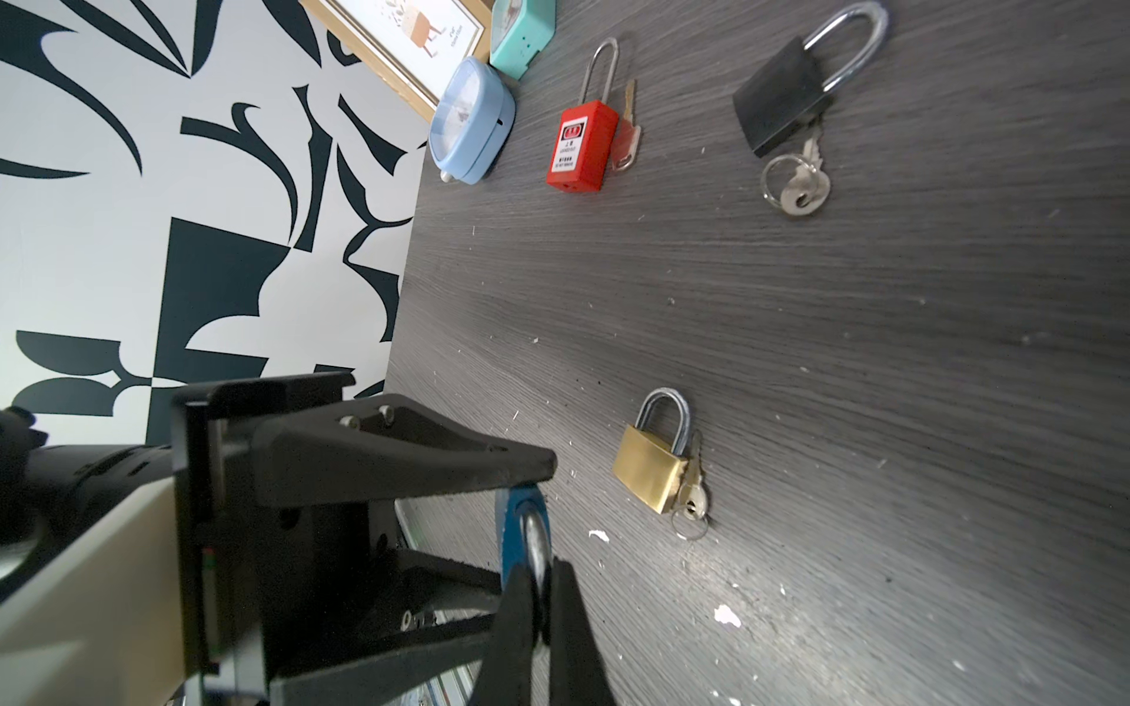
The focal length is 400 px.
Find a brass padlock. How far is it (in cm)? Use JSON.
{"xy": [649, 469], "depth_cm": 18.9}
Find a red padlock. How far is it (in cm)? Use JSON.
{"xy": [586, 130], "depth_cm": 24.3}
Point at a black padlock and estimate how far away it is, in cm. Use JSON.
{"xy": [783, 99], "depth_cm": 15.5}
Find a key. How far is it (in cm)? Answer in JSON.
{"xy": [625, 143], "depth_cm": 24.0}
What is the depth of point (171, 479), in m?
0.108
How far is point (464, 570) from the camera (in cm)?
14.6
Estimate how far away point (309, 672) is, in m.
0.103
